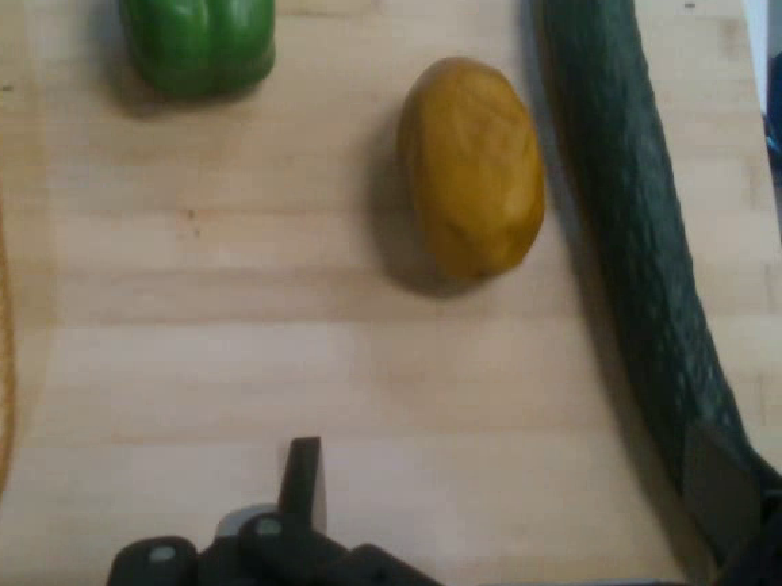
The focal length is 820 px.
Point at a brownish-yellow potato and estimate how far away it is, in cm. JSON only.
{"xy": [471, 167], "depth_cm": 31.2}
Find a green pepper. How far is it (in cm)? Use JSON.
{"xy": [198, 41], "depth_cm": 32.3}
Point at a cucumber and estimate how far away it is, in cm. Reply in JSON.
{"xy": [632, 223], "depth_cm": 33.7}
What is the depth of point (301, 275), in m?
0.352
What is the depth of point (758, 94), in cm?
39.1
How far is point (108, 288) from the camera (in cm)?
34.3
